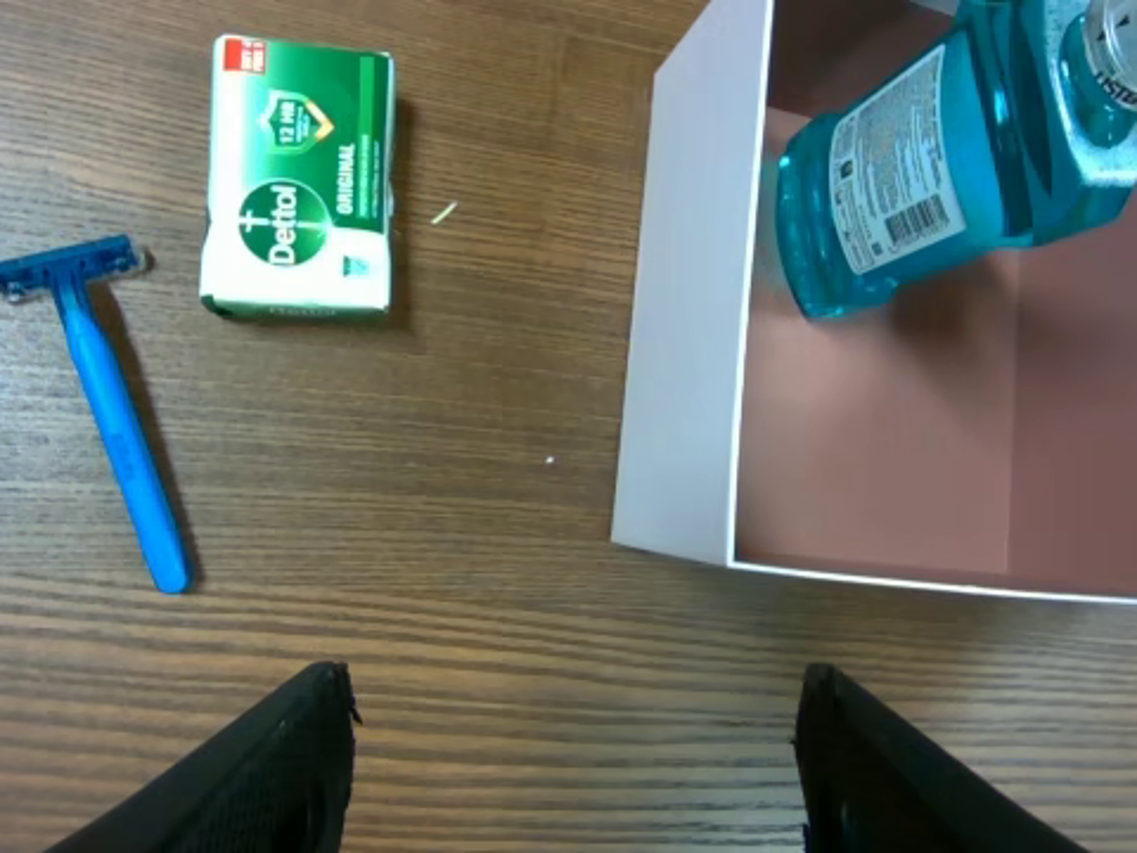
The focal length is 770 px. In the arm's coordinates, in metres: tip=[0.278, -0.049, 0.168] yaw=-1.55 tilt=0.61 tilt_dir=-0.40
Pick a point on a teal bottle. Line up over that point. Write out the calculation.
Teal bottle: at (974, 162)
Spot straight below the gripper: (431, 572)
Offset right in the image ~ 0.143 m
Offset up in the image ~ 0.125 m
Image right, in the arm's axes = (cos(yaw), sin(yaw)) = (cos(-1.55), sin(-1.55)) = (0.021, -1.000)
Image up, in the arm's axes = (-sin(yaw), cos(yaw)) = (1.000, 0.021)
Move = offset right * image right + offset up * image up = 0.143 * (0.021, -1.000) + 0.125 * (1.000, 0.021) = (0.128, -0.140) m
New position = tip + move = (0.278, -0.049) + (0.128, -0.140) = (0.406, -0.189) m
Distance to move = sqrt(0.128**2 + (-0.140)**2) = 0.190 m
Lined up before the move (within 0.02 m)? 0.190 >= 0.02, so no
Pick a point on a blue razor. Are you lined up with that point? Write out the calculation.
Blue razor: at (60, 271)
Spot straight below the gripper: (431, 572)
Offset right in the image ~ -0.116 m
Offset up in the image ~ 0.094 m
Image right, in the arm's axes = (cos(yaw), sin(yaw)) = (cos(-1.55), sin(-1.55)) = (0.021, -1.000)
Image up, in the arm's axes = (-sin(yaw), cos(yaw)) = (1.000, 0.021)
Move = offset right * image right + offset up * image up = -0.116 * (0.021, -1.000) + 0.094 * (1.000, 0.021) = (0.092, 0.118) m
New position = tip + move = (0.278, -0.049) + (0.092, 0.118) = (0.370, 0.069) m
Distance to move = sqrt(0.092**2 + 0.118**2) = 0.150 m
Lined up (within 0.02 m)? 0.150 >= 0.02, so no
